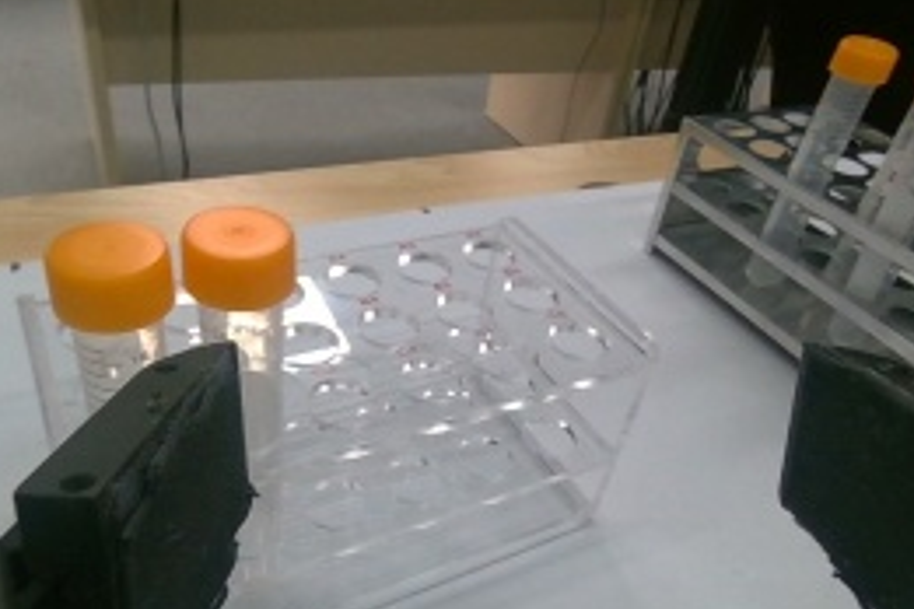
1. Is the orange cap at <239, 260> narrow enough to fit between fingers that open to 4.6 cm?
yes
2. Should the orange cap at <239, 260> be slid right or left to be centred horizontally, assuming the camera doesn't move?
right
